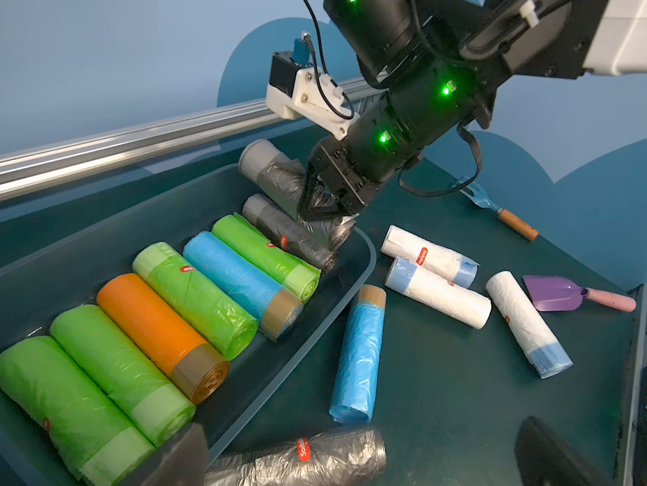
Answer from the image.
The arm's lateral step to align the jaws with the storage box located at 367,259 is 1.2 centimeters right.
Measured along the approach axis, the fingertips are short of the storage box located at 367,259 by 27.6 centimeters.
